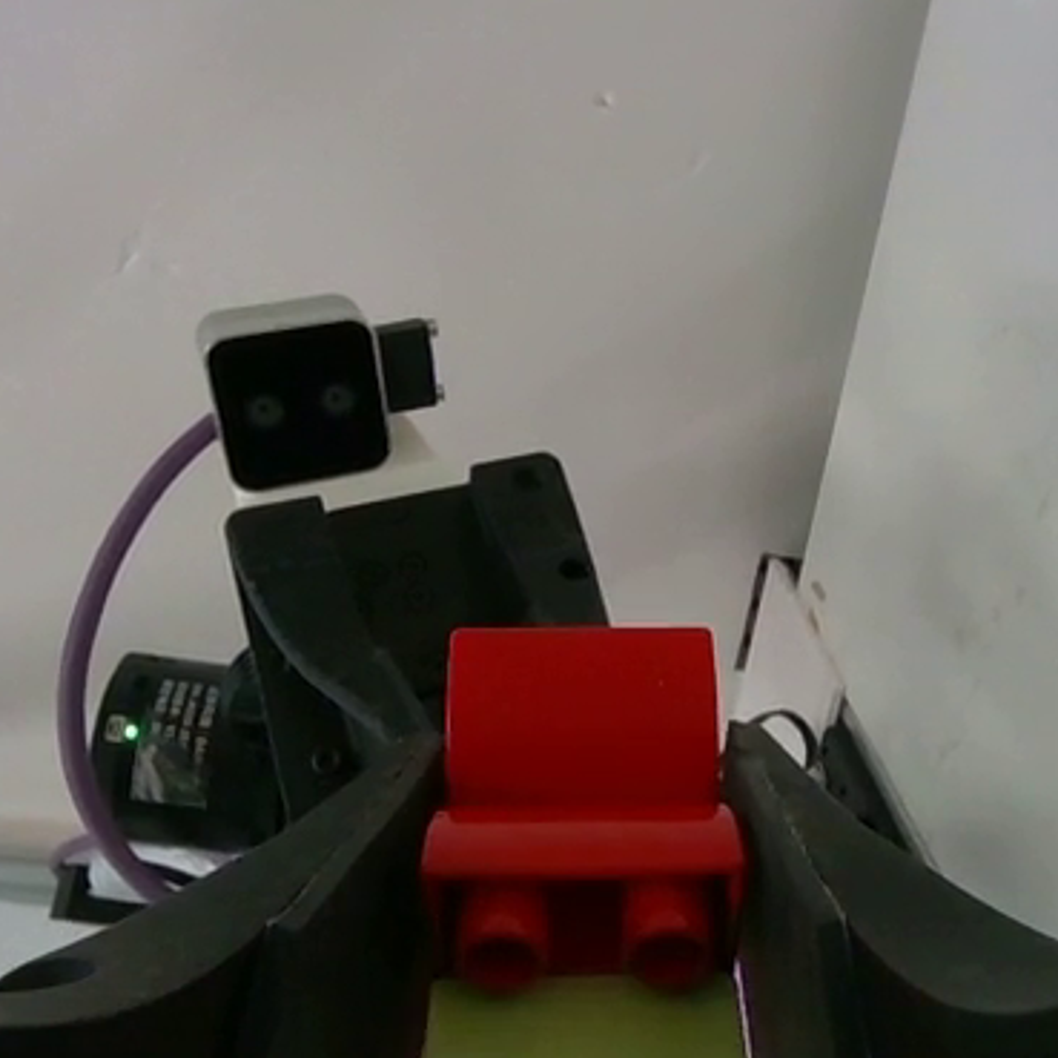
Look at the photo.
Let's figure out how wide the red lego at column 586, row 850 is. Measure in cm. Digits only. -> 3.1
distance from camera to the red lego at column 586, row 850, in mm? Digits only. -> 112
